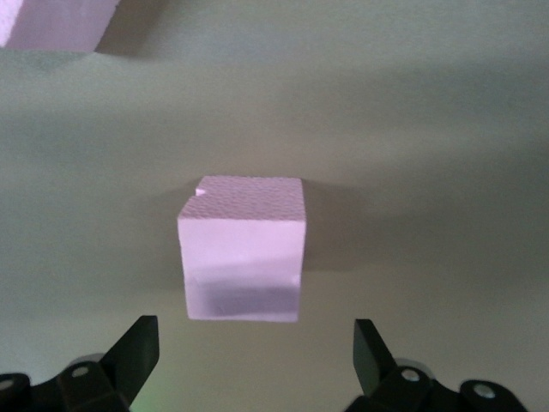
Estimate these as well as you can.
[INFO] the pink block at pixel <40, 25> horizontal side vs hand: left
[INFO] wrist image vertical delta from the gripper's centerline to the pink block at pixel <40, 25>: up 14cm
